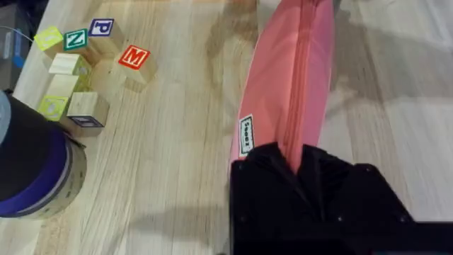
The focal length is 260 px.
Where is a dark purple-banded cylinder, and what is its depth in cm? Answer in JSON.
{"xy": [32, 177], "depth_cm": 22.4}
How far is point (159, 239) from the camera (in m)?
0.249
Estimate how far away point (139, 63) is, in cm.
29.7
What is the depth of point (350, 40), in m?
0.327
